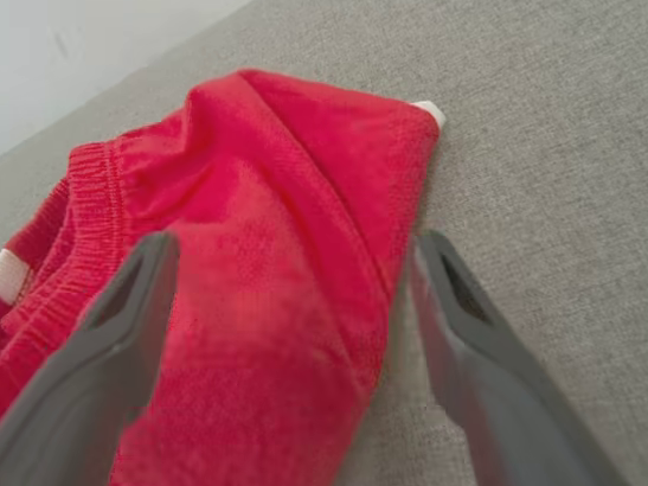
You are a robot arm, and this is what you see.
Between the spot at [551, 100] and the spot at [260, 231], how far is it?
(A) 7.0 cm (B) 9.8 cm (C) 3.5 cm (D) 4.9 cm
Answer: (B)
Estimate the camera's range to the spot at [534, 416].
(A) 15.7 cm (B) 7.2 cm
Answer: (B)
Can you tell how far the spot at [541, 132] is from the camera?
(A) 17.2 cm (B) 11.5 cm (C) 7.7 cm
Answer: (A)
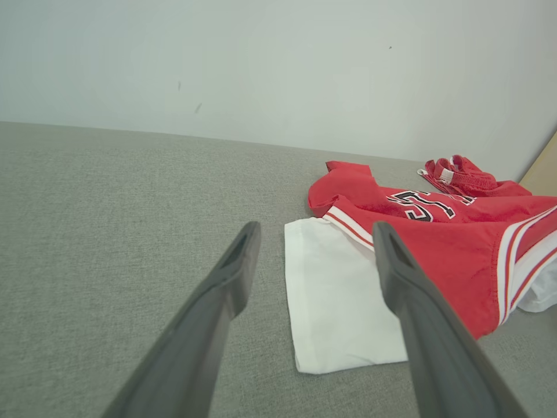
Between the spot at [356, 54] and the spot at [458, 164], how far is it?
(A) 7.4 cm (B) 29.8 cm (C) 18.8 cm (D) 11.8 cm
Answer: (B)
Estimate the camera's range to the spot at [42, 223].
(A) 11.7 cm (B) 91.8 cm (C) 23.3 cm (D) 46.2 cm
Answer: (C)
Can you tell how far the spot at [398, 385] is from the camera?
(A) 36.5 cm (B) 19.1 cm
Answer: (B)
